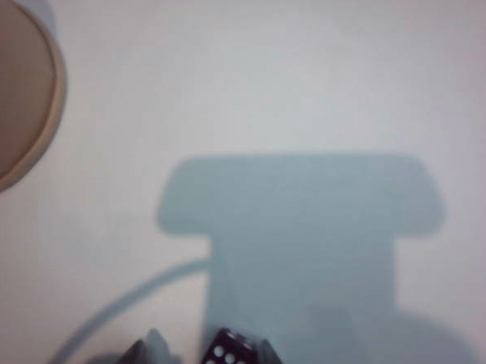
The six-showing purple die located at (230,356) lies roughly 0.4 in from the fingertips.
